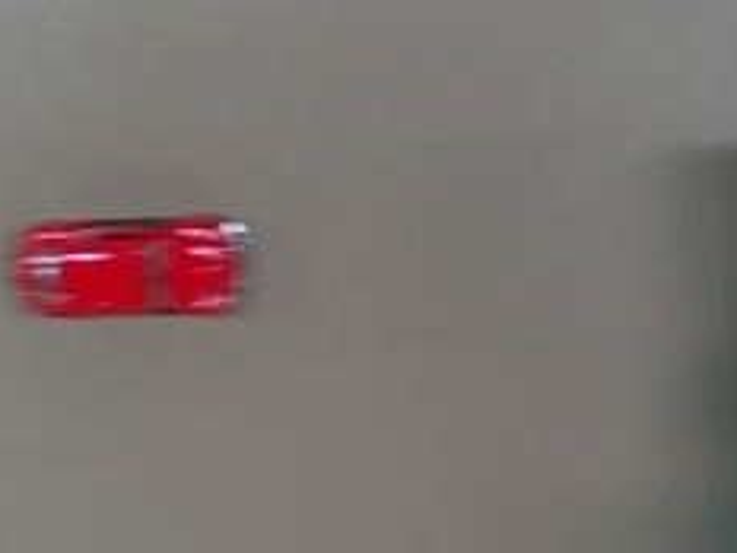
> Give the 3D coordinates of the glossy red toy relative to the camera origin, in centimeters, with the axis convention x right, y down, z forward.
(-13.3, 0.6, 58.6)
